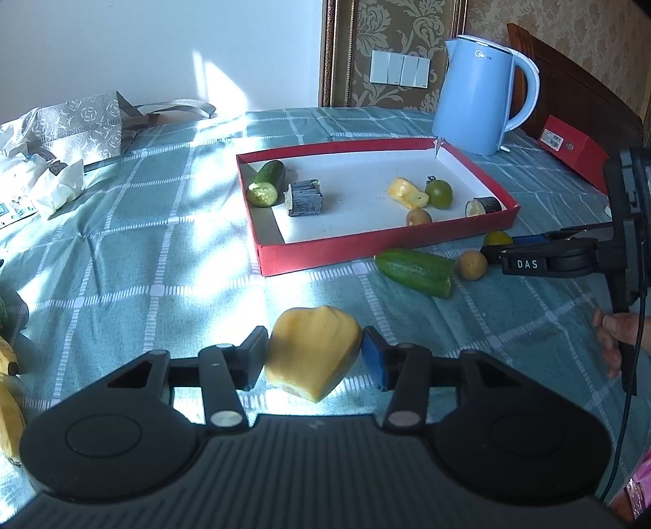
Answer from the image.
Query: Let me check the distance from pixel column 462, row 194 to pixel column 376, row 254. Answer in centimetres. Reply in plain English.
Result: 19.5 centimeters or so.
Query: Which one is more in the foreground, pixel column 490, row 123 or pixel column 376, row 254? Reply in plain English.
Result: Pretty sure it's pixel column 376, row 254.
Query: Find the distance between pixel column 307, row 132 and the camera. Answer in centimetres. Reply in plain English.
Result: I'd say 51.4 centimeters.
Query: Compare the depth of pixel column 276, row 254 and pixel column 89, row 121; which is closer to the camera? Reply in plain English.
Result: Pixel column 276, row 254 sits closer.
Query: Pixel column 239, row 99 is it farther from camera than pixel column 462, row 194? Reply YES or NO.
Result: YES
